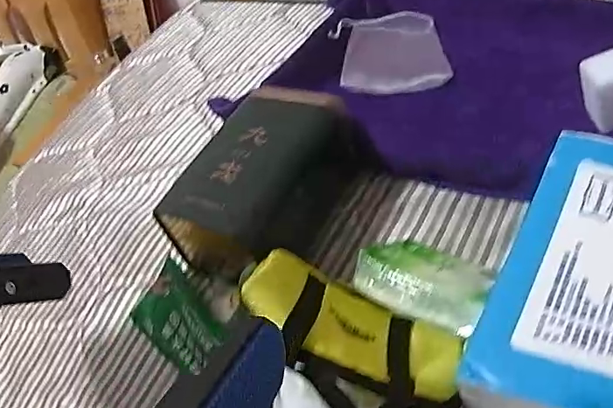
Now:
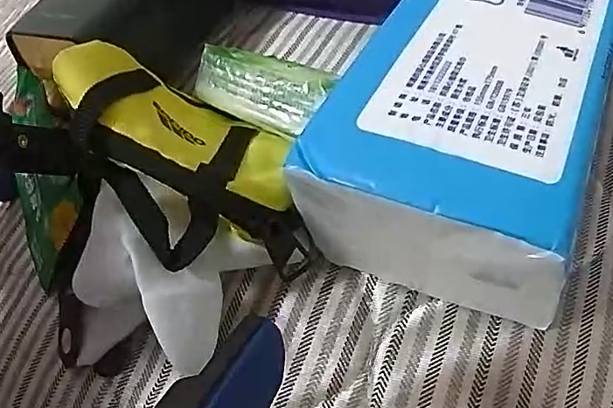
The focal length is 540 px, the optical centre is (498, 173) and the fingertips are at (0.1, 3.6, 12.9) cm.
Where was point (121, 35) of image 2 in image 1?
[274, 226]
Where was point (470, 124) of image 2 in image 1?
[595, 342]
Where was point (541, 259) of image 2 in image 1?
out of view
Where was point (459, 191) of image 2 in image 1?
[590, 397]
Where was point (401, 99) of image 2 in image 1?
[543, 320]
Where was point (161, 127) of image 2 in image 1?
[345, 335]
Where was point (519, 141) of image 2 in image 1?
out of view
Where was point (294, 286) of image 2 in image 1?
out of view
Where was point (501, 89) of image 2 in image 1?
out of view
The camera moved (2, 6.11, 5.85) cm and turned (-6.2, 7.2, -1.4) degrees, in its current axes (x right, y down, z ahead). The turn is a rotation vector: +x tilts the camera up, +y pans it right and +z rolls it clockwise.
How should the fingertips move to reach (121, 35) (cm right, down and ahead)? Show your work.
In image 1: (274, 226)
Lens distortion: too large to triangulate
Depth by eye ≈ 20.3 cm
Right of the camera ≈ -17.8 cm
Down from the camera ≈ -6.5 cm
Offset = (right, down, depth) - fingertips = (-17.8, -6.5, 20.3) - (0.1, 3.6, 12.9) = (-17.9, -10.1, 7.4) cm
Between the fingers? no
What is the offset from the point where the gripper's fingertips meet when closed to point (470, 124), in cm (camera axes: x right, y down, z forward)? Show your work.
In image 1: (595, 342)
Lens distortion: small
With the camera's turn undone = (595, 342) rotated by (6.2, -7.2, 1.4) degrees = (521, 279)
Shift in y = 279 - 124 = 155 px
Pixels from centre = 279 - 173 = 106 px
Depth = (focal length × move down - pixels from centre × move ahead) / shift = (540 × 6.11 - 106 × 5.85) / 155 = (3299.4 - 620.1) / 155 = 2679.3 / 155 = 17.3 cm
Right of the camera = (x - centre x) × depth / focal length = (470 - 498) × 17.3 / 540 = -0.9 cm
Down from the camera = (y - centre y) × depth / focal length = (124 - 173) × 17.3 / 540 = -1.6 cm
Offset = (right, down, depth) - fingertips = (-0.9, -1.6, 17.3) - (0.1, 3.6, 12.9) = (-1.0, -5.2, 4.4) cm
Between the fingers? no
